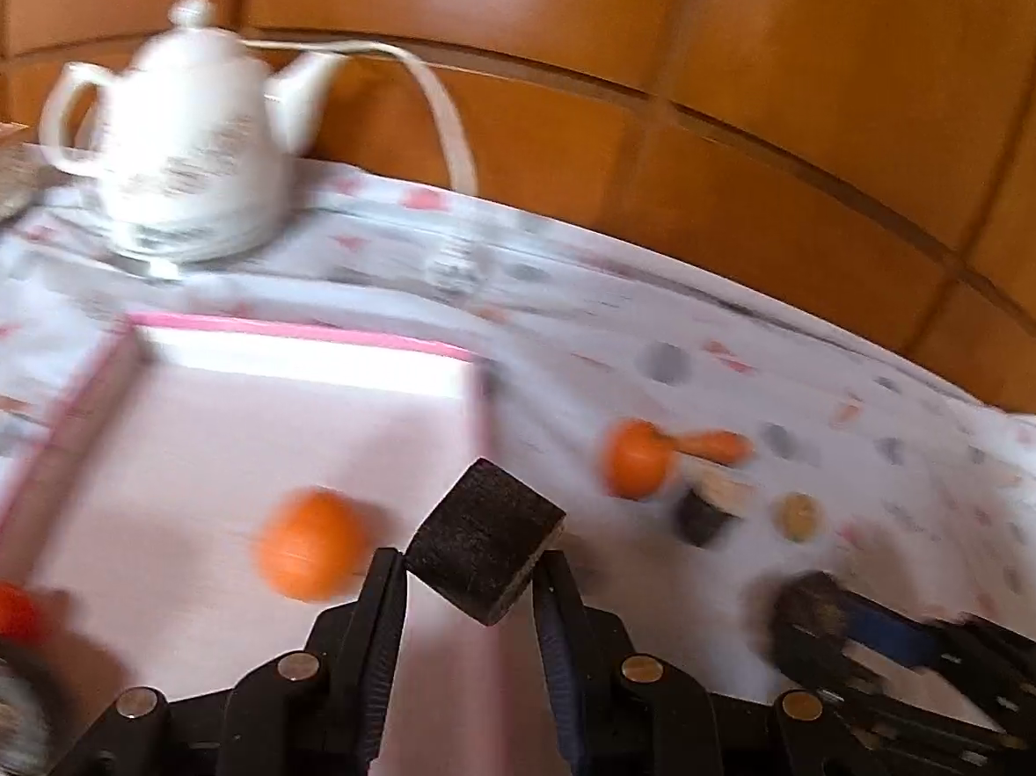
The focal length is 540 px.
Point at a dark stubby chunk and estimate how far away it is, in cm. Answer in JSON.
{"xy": [487, 540], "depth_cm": 11.2}
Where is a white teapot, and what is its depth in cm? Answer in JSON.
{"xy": [180, 144], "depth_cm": 27.9}
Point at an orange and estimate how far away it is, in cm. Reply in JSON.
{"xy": [310, 545], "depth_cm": 16.7}
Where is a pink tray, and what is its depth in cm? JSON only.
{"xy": [296, 337], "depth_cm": 26.3}
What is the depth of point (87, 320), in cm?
27.8
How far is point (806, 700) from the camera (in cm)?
6.4
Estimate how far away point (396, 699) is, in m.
0.166
